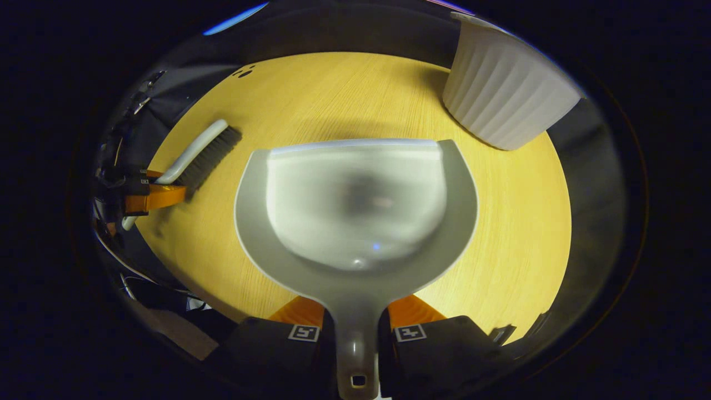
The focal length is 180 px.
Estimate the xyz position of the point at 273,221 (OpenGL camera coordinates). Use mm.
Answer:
(-80, -18, -156)

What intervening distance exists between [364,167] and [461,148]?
16.4 cm

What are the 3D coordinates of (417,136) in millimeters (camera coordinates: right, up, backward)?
(84, 107, -220)

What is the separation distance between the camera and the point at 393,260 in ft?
0.469

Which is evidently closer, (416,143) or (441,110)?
(416,143)

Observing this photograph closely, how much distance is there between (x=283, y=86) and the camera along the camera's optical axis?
0.265 metres

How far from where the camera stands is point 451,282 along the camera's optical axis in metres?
0.164

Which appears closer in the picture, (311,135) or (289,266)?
(289,266)

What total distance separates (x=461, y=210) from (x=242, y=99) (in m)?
0.451

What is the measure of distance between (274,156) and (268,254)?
0.108 m

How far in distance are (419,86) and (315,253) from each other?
0.361m

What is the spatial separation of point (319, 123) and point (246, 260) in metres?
0.229

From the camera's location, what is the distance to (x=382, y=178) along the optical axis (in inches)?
6.24

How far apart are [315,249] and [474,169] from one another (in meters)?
0.230

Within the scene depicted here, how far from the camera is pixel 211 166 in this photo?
0.203 meters

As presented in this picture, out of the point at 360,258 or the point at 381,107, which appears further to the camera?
the point at 381,107

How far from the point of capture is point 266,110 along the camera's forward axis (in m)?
0.243

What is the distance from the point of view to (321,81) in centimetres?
26.2

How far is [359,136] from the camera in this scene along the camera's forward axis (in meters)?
0.219

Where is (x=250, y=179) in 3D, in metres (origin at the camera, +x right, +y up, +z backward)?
(-0.098, 0.026, -0.143)

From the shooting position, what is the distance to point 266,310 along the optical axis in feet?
0.514
